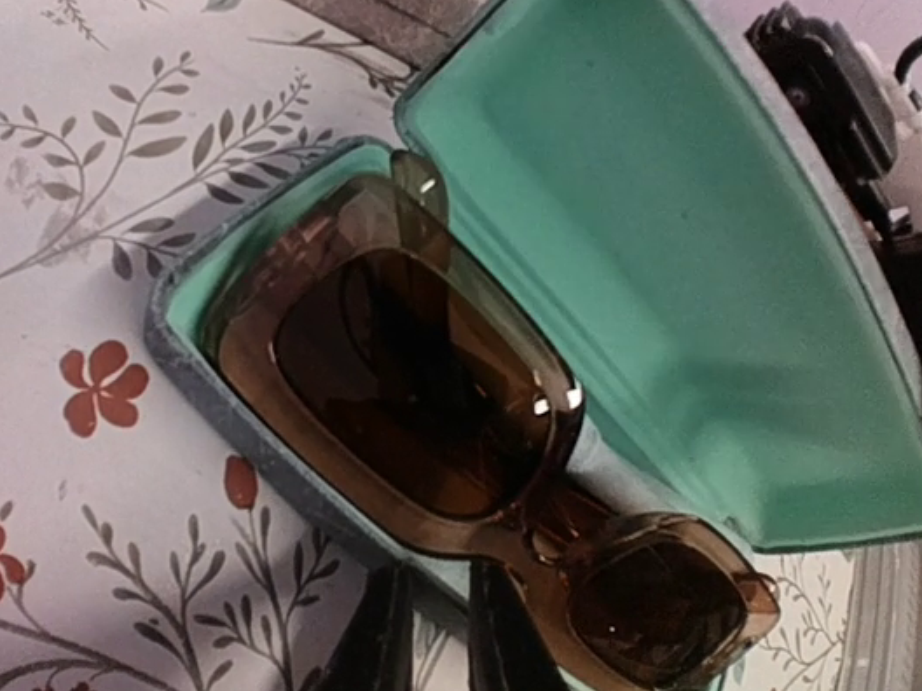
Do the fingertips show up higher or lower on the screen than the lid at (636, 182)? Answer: lower
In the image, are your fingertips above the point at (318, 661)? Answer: yes
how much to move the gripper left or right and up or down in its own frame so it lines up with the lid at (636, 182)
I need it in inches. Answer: 1.5 right; 2.3 up
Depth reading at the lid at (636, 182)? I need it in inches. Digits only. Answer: 4.4
